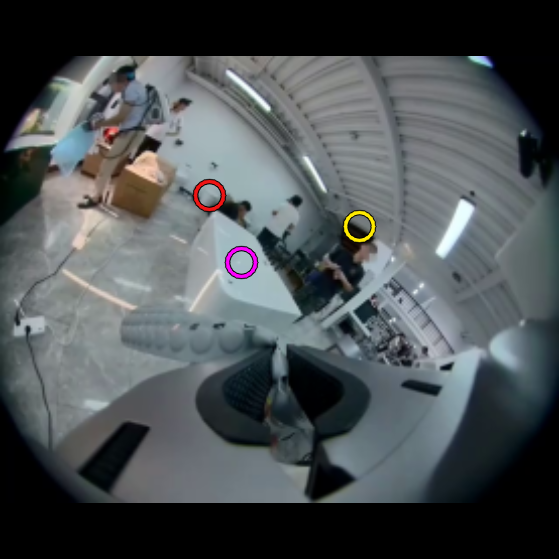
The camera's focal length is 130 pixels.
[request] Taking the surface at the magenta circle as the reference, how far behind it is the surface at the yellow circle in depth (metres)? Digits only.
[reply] 1.68
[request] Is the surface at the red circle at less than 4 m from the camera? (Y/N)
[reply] Y
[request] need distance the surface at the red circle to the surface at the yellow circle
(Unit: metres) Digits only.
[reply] 4.19
